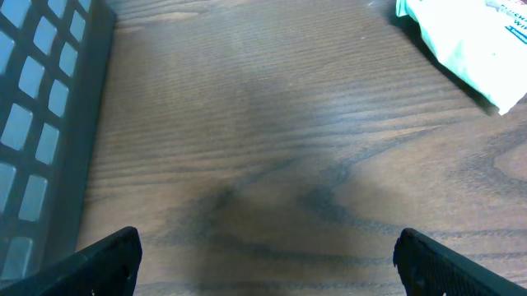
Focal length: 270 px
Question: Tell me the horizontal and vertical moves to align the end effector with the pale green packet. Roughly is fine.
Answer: right 14 cm; up 7 cm

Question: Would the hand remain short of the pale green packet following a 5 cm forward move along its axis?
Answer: yes

